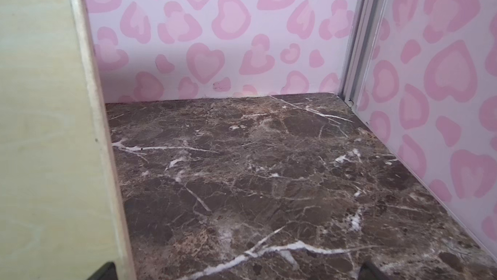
In the wrist cam view, is the pale plywood board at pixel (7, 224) up or down from where the gripper points, and by how much, in centimetres?
Up 1.0 centimeters
Is it a move to the right to line the TCP up with the pale plywood board?
A: Yes
B: No
B: No
